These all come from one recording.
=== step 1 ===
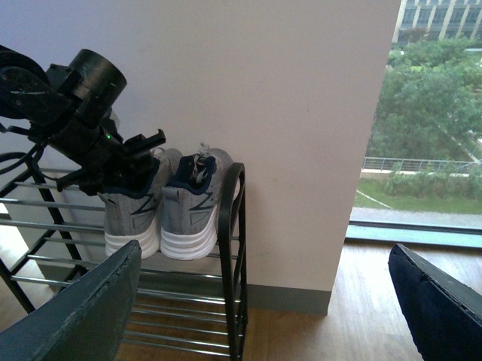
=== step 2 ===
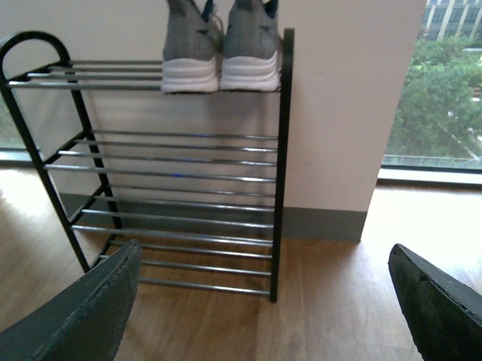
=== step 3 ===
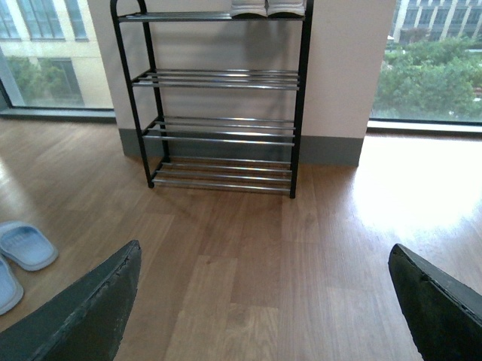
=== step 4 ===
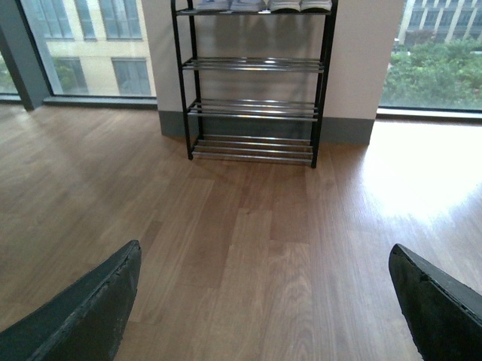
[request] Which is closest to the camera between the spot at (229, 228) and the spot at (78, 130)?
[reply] The spot at (229, 228).
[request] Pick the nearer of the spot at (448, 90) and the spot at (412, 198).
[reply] The spot at (412, 198).
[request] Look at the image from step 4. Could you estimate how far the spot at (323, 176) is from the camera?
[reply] 1.132 meters.
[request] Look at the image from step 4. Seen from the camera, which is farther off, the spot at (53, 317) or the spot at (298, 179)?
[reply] The spot at (298, 179).
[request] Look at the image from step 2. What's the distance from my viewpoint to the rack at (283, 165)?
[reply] 0.477 meters.
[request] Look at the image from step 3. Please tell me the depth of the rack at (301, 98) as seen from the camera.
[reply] 0.802 meters.
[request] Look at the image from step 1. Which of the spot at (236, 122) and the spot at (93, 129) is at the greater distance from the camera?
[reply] The spot at (236, 122).
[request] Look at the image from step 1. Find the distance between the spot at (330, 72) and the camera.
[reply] 0.501 meters.
